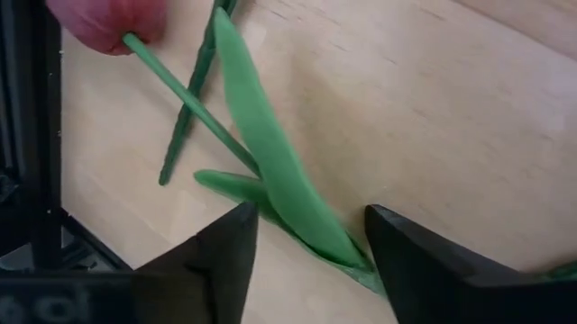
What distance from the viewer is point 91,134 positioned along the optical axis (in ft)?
0.491

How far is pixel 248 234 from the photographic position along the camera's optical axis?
87 mm

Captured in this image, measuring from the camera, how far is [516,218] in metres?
0.076

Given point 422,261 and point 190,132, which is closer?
point 422,261

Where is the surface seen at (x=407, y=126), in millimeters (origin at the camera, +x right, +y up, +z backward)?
(32, 11, -81)

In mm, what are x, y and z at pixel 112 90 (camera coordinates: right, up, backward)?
(-81, 34, -132)

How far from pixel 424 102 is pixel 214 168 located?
3.18 inches

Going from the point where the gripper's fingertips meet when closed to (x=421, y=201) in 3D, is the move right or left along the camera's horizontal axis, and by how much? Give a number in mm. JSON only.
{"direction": "right", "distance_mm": 28}

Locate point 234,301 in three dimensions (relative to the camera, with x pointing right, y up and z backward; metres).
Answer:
(-0.015, -0.037, -0.078)

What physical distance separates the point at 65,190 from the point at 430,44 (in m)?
0.212

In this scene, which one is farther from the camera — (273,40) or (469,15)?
(273,40)

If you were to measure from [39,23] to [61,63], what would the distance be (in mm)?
19

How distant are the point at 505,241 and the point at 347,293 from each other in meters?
0.053

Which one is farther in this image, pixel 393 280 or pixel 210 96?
pixel 210 96

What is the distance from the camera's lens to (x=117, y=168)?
0.148 meters

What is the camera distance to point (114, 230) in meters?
0.169

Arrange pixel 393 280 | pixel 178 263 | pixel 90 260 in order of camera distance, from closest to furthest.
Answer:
pixel 178 263 < pixel 393 280 < pixel 90 260

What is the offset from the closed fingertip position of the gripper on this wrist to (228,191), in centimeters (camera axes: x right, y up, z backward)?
(-3.4, 0.9, -0.3)

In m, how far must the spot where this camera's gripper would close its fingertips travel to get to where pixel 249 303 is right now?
0.060

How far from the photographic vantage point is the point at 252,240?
94mm

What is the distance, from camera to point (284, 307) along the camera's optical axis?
0.410 ft

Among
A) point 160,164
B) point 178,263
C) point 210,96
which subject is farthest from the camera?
point 160,164

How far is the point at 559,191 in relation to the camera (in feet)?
0.230

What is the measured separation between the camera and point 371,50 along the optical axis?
0.079 meters

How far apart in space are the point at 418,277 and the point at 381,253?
20mm

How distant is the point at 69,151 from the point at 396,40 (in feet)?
0.585

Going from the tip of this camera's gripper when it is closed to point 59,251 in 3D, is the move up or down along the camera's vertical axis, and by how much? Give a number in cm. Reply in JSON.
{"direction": "down", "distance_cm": 4.5}
